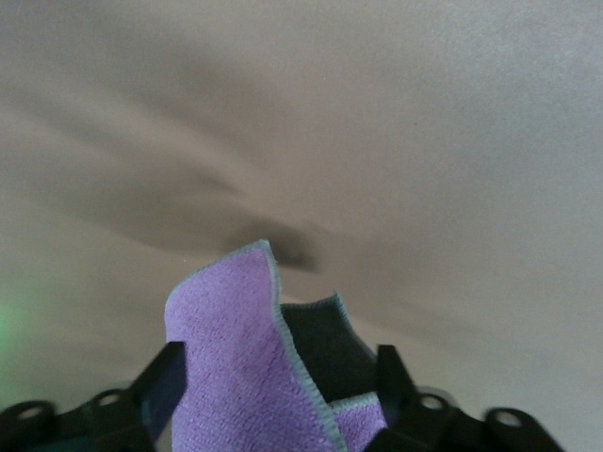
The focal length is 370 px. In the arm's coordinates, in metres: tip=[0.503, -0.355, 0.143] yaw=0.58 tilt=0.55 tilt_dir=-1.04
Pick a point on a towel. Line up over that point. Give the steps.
Towel: at (281, 374)
Going straight down, the gripper lands at: (283, 346)
Error right in the image ≈ 0.000 m
Error up in the image ≈ -0.006 m
Image right, in the arm's axes = (cos(yaw), sin(yaw)) = (cos(0.58), sin(0.58)) = (0.836, 0.548)
Image up, in the arm's axes = (-sin(yaw), cos(yaw)) = (-0.548, 0.836)
Move = error right * image right + error up * image up = 0.000 * (0.836, 0.548) + (-0.006) * (-0.548, 0.836) = (0.003, -0.005) m
New position = tip + move = (0.503, -0.355) + (0.003, -0.005) = (0.506, -0.360) m
Distance to move = sqrt(0.003^2 + (-0.005)^2) = 0.006 m
Already lined up (within 0.02 m)? 0.006 < 0.02, so yes
